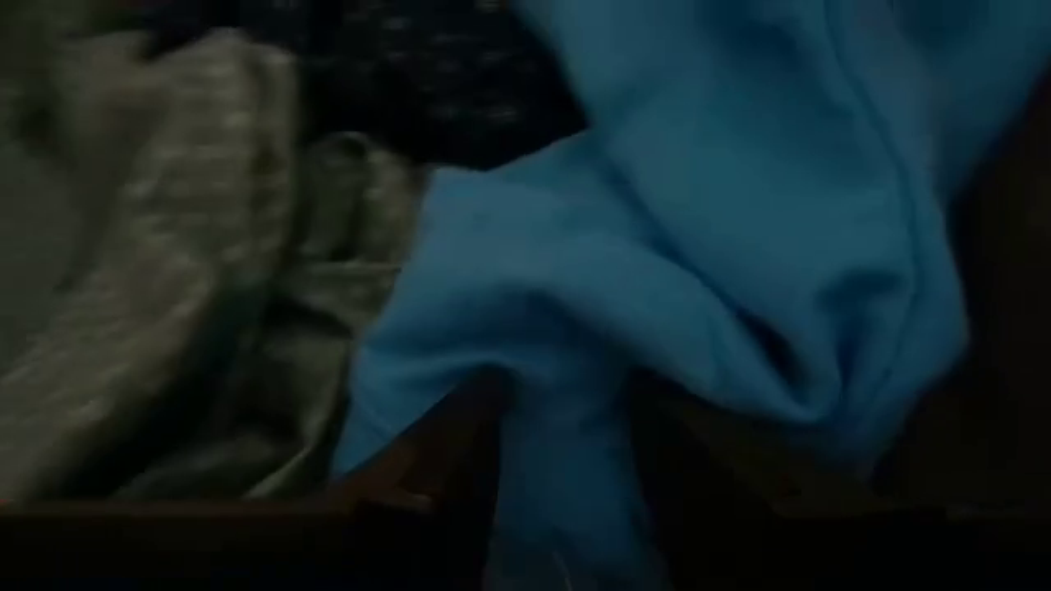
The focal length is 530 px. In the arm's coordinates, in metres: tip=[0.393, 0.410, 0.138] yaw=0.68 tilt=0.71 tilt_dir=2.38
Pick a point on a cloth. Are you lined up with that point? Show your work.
Cloth: at (559, 412)
Spot straight below the gripper: (579, 393)
Gap right in the picture ≈ -0.004 m
Gap up in the picture ≈ -0.005 m
Picture right, in the arm's axes = (cos(yaw), sin(yaw)) = (cos(0.68), sin(0.68)) = (0.778, 0.629)
Picture up, in the arm's axes = (-sin(yaw), cos(yaw)) = (-0.629, 0.778)
Move = gap right × picture right + gap up × picture up = -0.004 × (0.778, 0.629) + (-0.005) × (-0.629, 0.778) = (0.000, -0.006) m
Target = tip + move = (0.393, 0.410) + (0.000, -0.006) = (0.393, 0.404) m
Length of the move = √(0.000² + (-0.006)²) = 0.006 m
Lined up (within 0.02 m)? 0.006 < 0.02, so yes
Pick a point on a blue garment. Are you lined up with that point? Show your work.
Blue garment: at (706, 215)
Spot straight below the gripper: (579, 393)
Gap right in the picture ≈ 0.024 m
Gap up in the picture ≈ 0.027 m
Picture right, in the arm's axes = (cos(yaw), sin(yaw)) = (cos(0.68), sin(0.68)) = (0.778, 0.629)
Picture up, in the arm's axes = (-sin(yaw), cos(yaw)) = (-0.629, 0.778)
Move = gap right × picture right + gap up × picture up = 0.024 × (0.778, 0.629) + 0.027 × (-0.629, 0.778) = (0.002, 0.036) m
Target = tip + move = (0.393, 0.410) + (0.002, 0.036) = (0.395, 0.446) m
Length of the move = √(0.002² + 0.036²) = 0.036 m
Lined up (within 0.02 m)? 0.036 ≥ 0.02, so no
